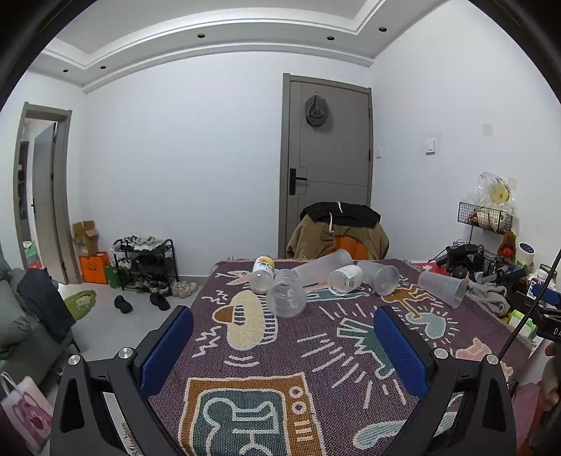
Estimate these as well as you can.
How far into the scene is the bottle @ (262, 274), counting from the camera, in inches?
Approx. 21.6 inches.

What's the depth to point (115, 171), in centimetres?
Approx. 163.5 centimetres.

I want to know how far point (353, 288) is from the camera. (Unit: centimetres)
Approx. 55.8 centimetres.

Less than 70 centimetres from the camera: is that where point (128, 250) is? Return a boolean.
False

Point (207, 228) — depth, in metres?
Approx. 1.915 metres.

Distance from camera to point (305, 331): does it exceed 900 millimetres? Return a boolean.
False

